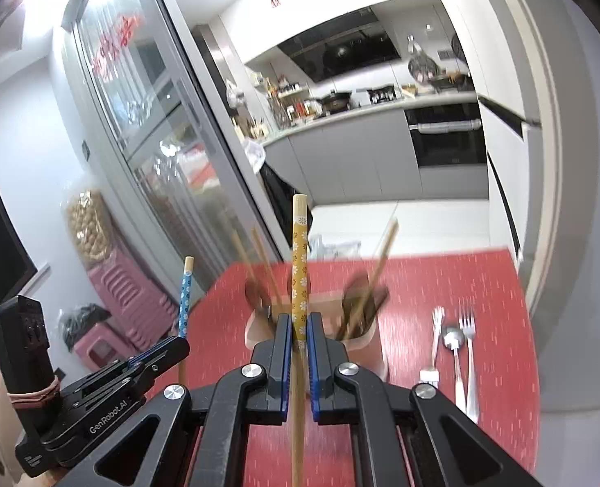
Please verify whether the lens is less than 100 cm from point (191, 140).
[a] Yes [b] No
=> [a]
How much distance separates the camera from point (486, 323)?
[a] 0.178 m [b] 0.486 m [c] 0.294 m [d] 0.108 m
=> [c]
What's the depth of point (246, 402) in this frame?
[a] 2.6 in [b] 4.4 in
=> [a]
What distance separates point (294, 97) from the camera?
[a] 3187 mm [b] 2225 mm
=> [b]
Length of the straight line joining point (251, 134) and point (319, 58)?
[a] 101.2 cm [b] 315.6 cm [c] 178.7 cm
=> [a]
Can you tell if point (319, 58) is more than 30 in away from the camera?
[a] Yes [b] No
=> [a]
